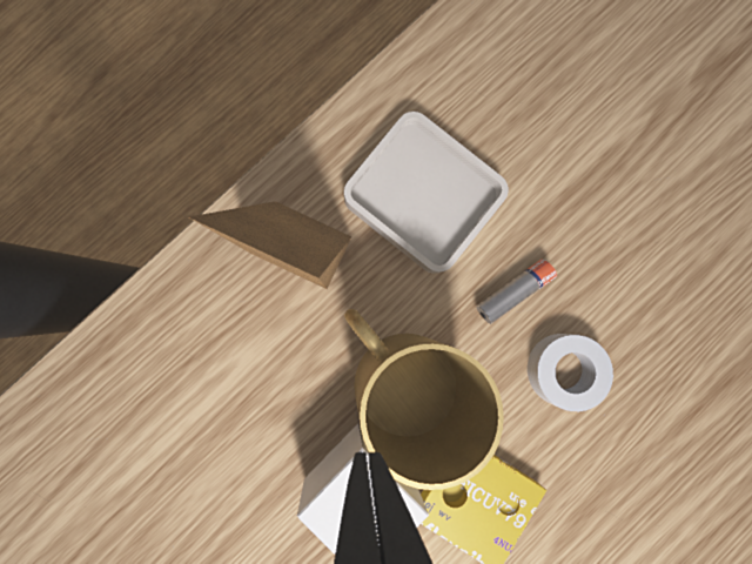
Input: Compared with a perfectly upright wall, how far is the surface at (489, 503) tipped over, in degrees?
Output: 90
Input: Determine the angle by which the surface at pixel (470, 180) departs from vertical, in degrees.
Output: 90
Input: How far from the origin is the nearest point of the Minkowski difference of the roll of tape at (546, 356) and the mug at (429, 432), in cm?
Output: 5.7
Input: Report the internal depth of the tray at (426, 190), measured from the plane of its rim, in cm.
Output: 1.3
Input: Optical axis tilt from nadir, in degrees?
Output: 6
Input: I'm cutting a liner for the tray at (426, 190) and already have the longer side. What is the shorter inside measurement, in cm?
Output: 8.4
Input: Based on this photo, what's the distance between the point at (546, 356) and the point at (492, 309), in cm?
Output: 5.5
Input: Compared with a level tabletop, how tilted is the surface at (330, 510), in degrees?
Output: 0
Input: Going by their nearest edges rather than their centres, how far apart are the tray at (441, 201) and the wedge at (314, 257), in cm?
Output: 1.6
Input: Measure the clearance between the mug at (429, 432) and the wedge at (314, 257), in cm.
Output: 2.2
